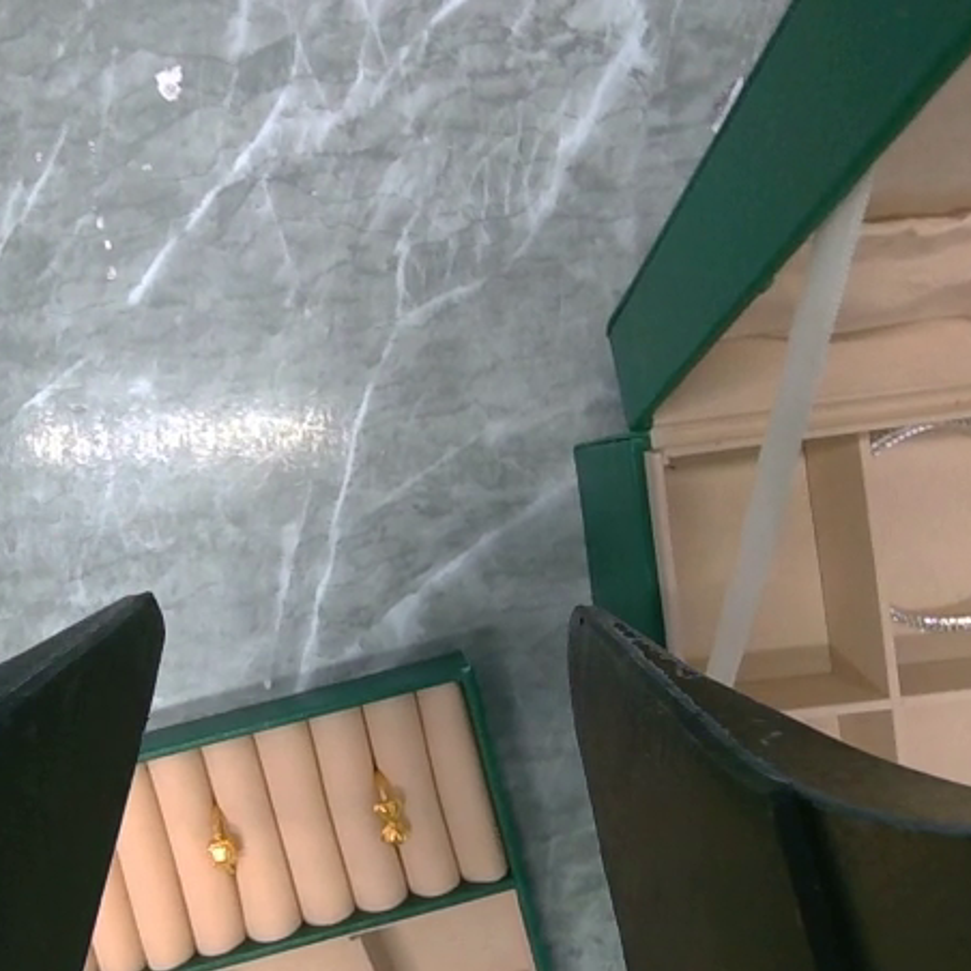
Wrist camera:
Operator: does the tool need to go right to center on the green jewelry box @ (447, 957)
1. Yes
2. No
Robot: 1
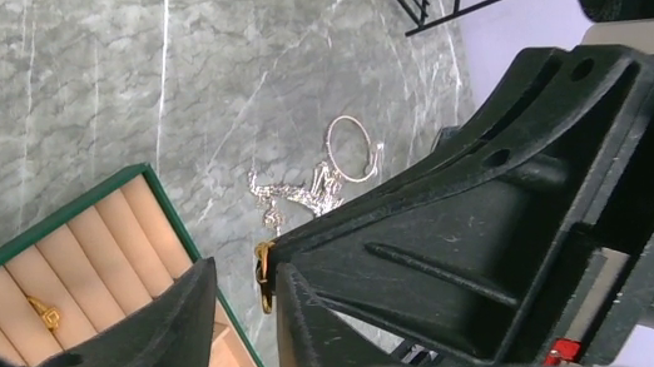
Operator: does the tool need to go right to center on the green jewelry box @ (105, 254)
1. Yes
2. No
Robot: 2
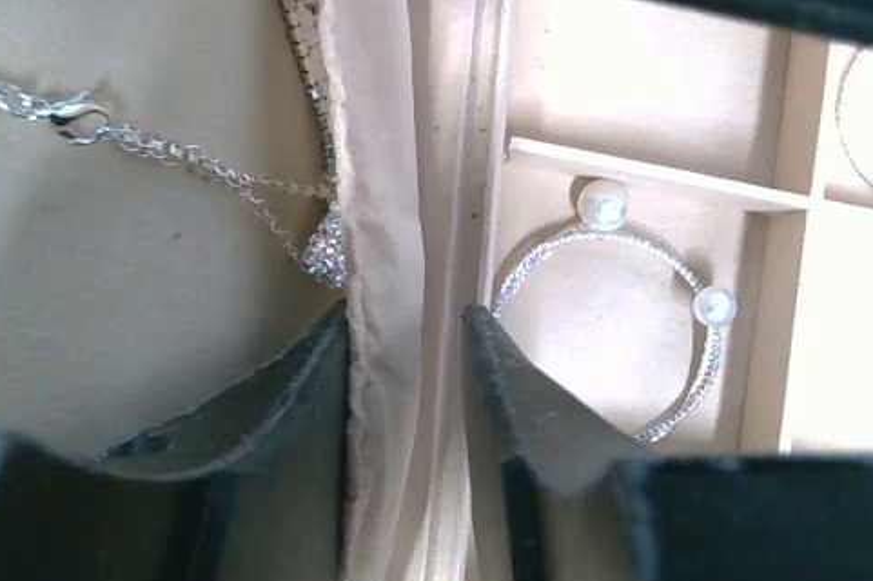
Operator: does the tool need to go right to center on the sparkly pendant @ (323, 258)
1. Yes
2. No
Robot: 2
